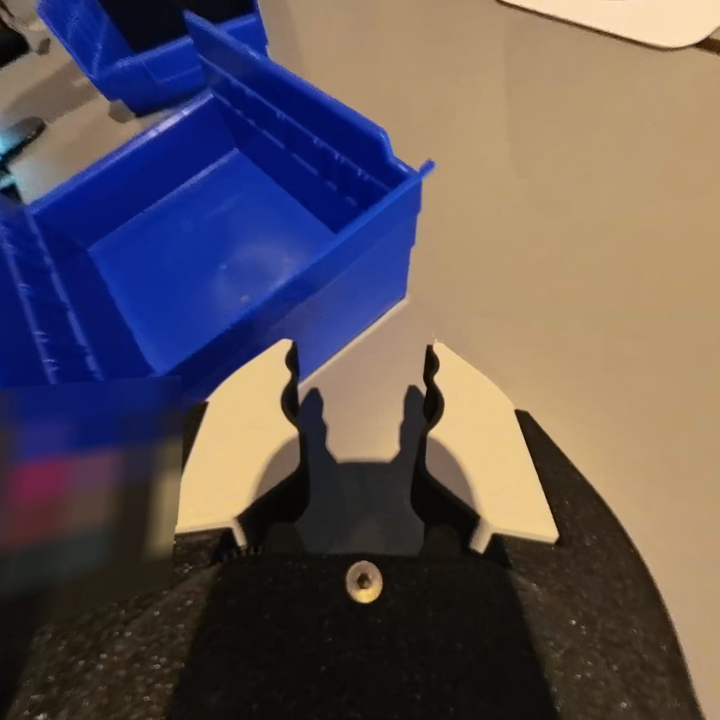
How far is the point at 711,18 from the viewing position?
0.283 meters

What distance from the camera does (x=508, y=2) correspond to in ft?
1.146

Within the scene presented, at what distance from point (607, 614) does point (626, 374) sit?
188 mm

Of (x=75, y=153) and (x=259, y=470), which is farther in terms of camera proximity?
(x=75, y=153)

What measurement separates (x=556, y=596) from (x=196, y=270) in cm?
31.2

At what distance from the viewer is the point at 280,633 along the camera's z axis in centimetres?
4.3

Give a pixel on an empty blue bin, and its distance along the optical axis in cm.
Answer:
(364, 248), 15.1 cm

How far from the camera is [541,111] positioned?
0.283m

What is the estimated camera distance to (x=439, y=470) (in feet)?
0.230

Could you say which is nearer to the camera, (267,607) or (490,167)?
(267,607)

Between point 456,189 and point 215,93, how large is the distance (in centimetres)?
23.8

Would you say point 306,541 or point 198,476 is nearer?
point 198,476

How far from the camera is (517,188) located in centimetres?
25.5

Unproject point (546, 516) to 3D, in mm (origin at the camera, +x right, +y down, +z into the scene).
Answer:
(37, 31, 61)

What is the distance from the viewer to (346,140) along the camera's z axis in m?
0.176

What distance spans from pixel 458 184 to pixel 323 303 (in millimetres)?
190

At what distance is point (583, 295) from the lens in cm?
21.1

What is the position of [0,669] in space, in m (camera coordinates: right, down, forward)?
(-0.188, 0.162, 0.163)
